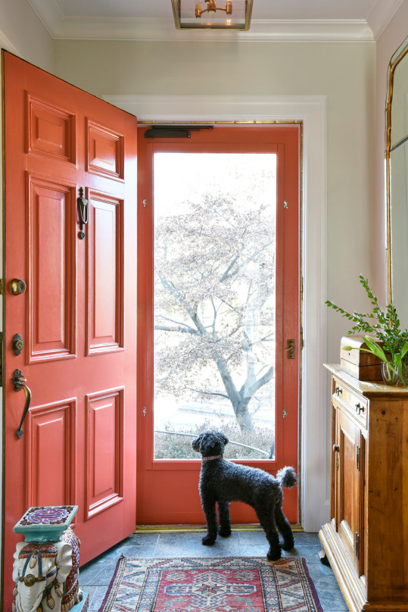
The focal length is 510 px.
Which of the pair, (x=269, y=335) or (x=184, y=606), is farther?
(x=269, y=335)

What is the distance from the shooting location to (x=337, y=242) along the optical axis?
2.83 metres

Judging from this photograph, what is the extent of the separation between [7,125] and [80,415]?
132cm

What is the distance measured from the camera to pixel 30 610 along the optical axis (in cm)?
183

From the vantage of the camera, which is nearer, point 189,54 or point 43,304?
point 43,304

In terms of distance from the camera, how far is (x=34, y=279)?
2.22 metres

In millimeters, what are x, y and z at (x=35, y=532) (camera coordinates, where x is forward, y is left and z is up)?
(1901, 609, -819)

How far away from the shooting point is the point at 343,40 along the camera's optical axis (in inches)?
111

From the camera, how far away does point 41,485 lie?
2.26 meters

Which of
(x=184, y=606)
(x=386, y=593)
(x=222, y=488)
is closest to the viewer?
(x=386, y=593)

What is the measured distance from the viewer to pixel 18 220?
6.95ft

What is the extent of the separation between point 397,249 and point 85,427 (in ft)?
5.62

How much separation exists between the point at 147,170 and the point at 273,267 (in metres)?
0.92

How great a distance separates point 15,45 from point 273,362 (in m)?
2.05

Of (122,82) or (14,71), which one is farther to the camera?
(122,82)

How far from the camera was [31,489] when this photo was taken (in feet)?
7.25

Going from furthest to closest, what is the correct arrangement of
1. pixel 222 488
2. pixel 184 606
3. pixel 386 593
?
pixel 222 488 → pixel 184 606 → pixel 386 593

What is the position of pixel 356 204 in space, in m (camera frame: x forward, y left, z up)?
(2.83, -0.85, 0.57)

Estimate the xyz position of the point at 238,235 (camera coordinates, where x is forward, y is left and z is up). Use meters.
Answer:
(2.95, -0.20, 0.40)

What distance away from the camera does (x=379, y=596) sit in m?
1.82

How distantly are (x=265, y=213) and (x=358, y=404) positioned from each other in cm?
135

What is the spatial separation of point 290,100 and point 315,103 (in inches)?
5.5

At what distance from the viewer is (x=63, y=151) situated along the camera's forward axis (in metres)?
2.38
